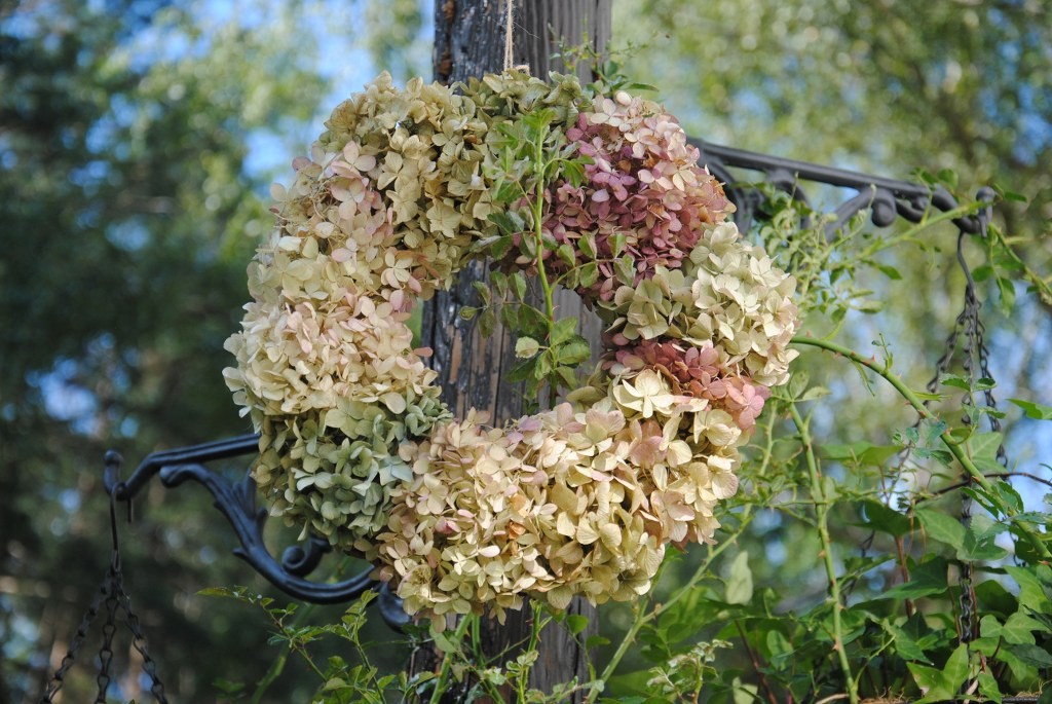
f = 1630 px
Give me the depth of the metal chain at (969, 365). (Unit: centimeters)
approximately 132.4 cm
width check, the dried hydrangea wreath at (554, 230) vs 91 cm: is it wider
no
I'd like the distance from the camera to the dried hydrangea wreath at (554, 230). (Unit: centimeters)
approximately 112.7 cm
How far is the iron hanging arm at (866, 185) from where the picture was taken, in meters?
approximately 1.470 m
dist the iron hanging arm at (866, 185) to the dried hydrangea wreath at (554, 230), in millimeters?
approximately 453 mm
